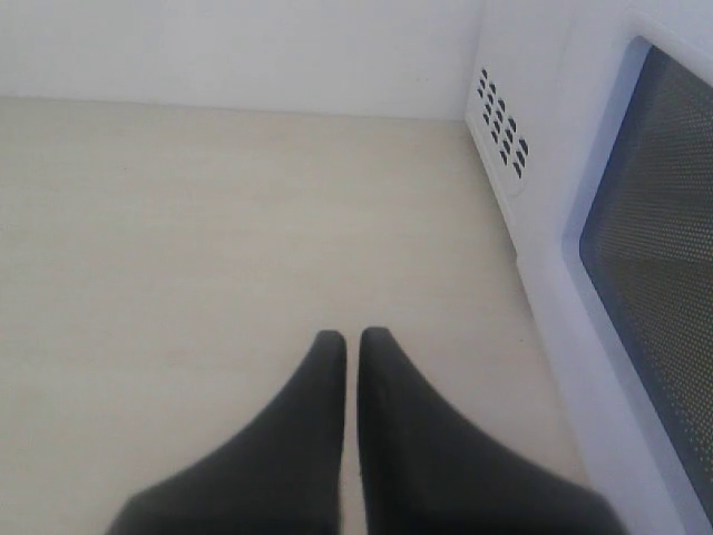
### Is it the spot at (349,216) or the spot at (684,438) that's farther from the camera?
the spot at (349,216)

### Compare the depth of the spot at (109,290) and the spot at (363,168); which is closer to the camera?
the spot at (109,290)

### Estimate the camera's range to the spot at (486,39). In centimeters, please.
57.6 centimeters

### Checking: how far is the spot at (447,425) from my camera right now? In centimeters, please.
7.7 centimeters

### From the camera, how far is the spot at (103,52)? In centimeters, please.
62.1 centimeters

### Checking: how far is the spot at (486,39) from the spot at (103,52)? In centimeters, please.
42.2 centimeters

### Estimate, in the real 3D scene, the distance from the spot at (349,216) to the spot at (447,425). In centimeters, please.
41.9 centimeters

